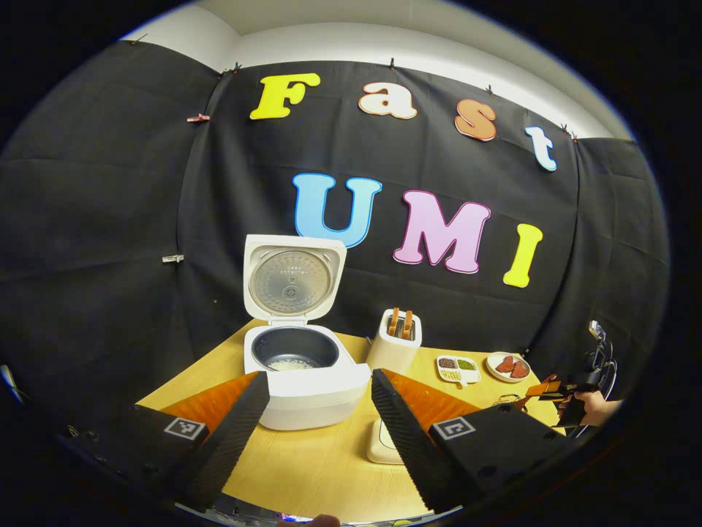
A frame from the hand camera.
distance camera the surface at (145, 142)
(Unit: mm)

about 490 millimetres

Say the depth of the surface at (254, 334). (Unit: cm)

about 50.6 centimetres

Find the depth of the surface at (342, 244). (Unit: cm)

about 54.8 centimetres

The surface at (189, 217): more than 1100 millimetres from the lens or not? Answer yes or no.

no

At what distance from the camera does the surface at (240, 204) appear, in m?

about 0.832 metres

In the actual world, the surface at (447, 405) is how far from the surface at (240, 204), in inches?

about 37.5 inches

